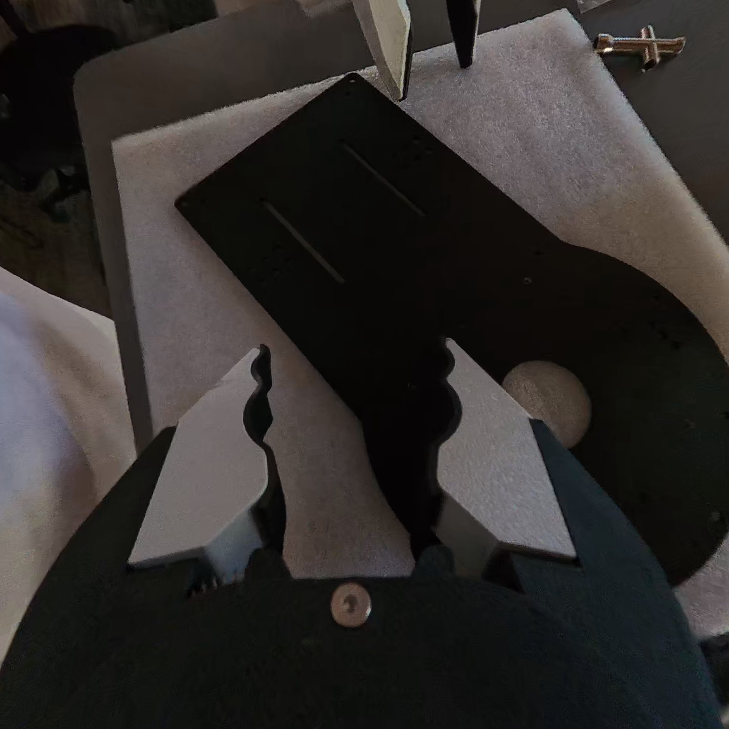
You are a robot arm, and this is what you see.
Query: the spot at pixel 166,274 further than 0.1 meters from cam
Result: yes
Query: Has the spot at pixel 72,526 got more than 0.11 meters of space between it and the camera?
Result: yes
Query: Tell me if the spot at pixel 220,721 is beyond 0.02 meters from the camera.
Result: yes
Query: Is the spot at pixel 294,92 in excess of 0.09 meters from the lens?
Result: yes
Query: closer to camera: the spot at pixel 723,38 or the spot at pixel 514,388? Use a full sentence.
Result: Out of the spot at pixel 723,38 and the spot at pixel 514,388, closest to the camera is the spot at pixel 514,388.
